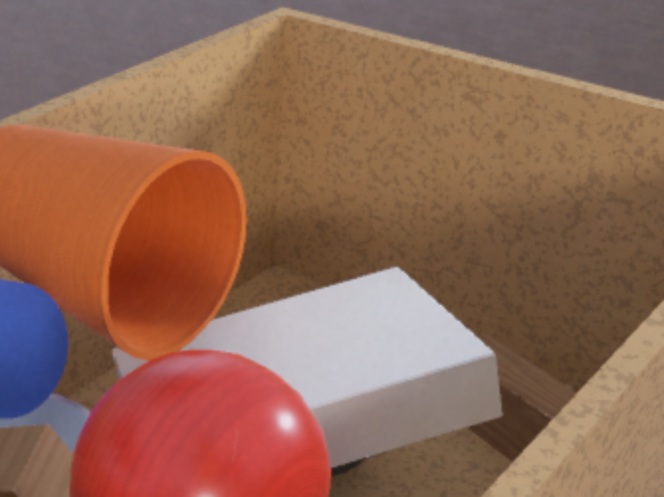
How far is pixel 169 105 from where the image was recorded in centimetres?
57.4

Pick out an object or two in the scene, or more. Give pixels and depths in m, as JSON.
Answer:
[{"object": "cube", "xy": [24, 476], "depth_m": 0.352}, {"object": "cup", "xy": [78, 212], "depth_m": 0.400}]

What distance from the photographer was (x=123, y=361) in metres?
0.46

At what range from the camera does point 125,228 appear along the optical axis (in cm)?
48.0

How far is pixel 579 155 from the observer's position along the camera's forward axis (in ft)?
1.87

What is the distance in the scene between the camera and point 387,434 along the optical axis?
41.1cm
